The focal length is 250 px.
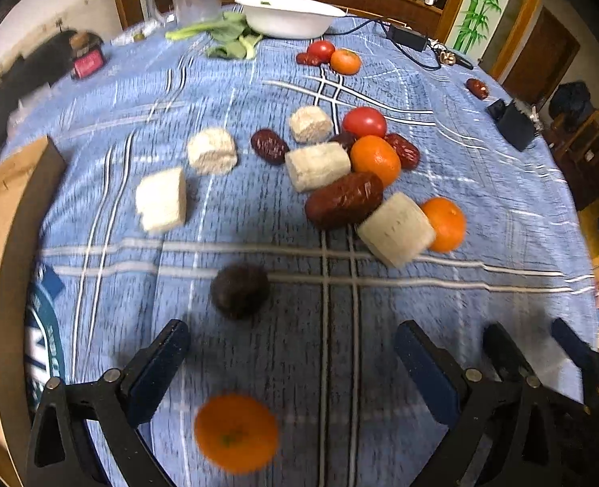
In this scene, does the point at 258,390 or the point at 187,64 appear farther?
the point at 187,64

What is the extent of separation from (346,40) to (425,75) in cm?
13.0

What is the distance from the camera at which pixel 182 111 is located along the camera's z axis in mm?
145

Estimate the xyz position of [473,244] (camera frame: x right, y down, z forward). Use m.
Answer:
(0.123, 0.000, 0.143)

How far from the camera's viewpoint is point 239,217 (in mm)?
136

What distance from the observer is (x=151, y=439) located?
79mm

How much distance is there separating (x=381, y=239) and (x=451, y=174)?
0.339ft

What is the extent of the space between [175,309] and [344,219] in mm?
98

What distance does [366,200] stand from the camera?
120 mm

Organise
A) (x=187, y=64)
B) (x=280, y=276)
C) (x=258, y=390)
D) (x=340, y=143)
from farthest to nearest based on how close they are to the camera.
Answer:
(x=187, y=64)
(x=340, y=143)
(x=280, y=276)
(x=258, y=390)

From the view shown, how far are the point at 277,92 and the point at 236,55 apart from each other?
0.115m

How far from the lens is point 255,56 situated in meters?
0.224

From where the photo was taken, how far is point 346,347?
0.113 m

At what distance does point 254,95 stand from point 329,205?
0.378 feet

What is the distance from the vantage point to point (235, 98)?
6.19 inches

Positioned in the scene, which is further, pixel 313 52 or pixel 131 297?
pixel 313 52

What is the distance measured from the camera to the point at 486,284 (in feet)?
0.433

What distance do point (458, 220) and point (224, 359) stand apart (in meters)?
0.147

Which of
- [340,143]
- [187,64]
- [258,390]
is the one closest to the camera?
[258,390]

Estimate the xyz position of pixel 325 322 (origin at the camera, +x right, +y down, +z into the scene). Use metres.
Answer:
(0.013, 0.039, 0.117)

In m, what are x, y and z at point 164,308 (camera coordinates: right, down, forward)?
(-0.070, 0.034, 0.111)

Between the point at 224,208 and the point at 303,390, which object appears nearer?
the point at 303,390

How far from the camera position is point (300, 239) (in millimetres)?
134
